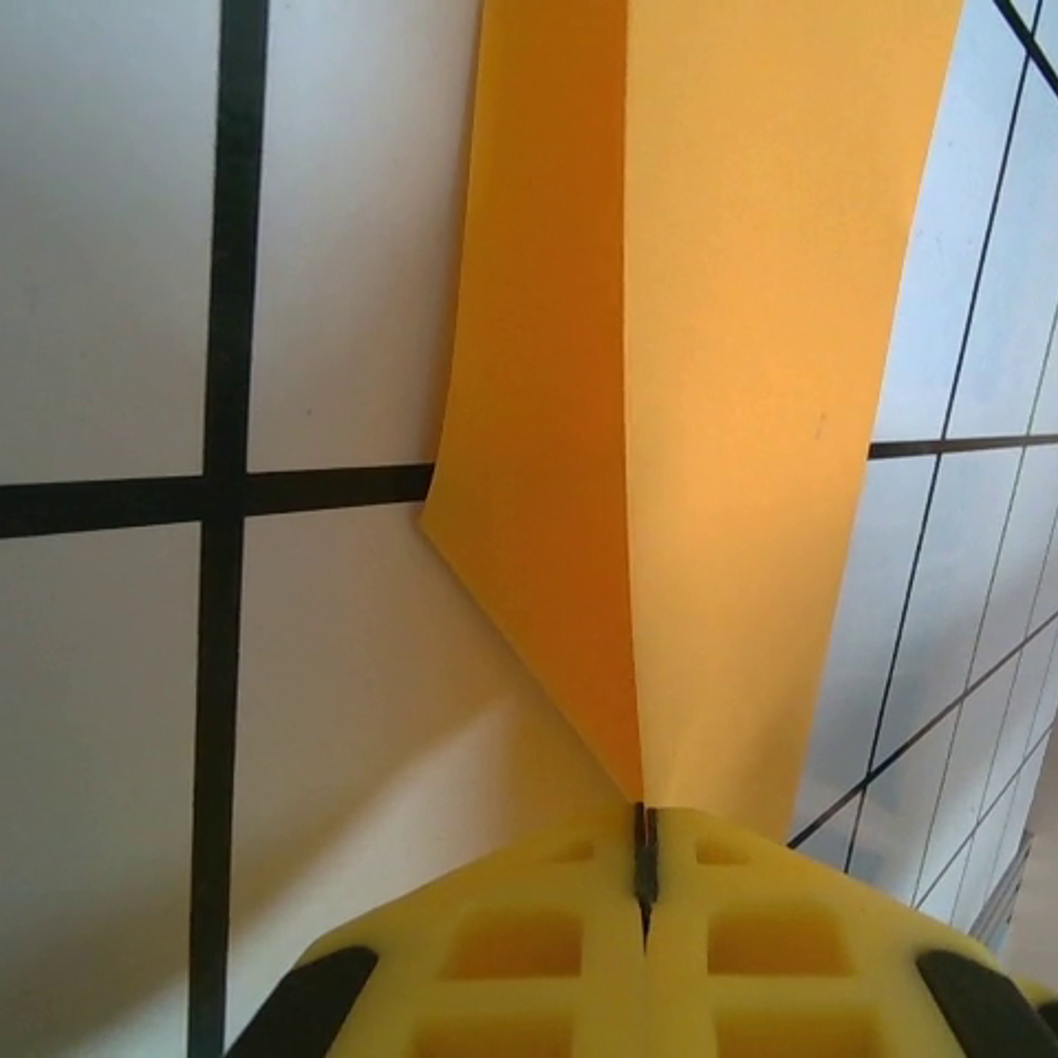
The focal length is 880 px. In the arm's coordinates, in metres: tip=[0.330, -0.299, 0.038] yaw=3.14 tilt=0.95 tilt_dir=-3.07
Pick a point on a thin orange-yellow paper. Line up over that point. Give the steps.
Thin orange-yellow paper: pixel (697, 170)
Where the gripper would land: (460, 756)
Gap right in the image ≈ 0.044 m
Gap up in the image ≈ 0.067 m
Image right, in the arm's axes = (cos(yaw), sin(yaw)) = (cos(3.14), sin(3.14)) = (-1.000, 0.002)
Image up, in the arm's axes = (-sin(yaw), cos(yaw)) = (-0.002, -1.000)
Move = gap right × image right + gap up × image up = 0.044 × (-1.000, 0.002) + 0.067 × (-0.002, -1.000) = (-0.044, -0.067) m
Goal = tip + move = (0.330, -0.299) + (-0.044, -0.067) = (0.286, -0.366) m
Distance to move = √((-0.044)² + (-0.067)²) = 0.080 m
Lined up before moving (within 0.02 m)? 0.080 ≥ 0.02, so no
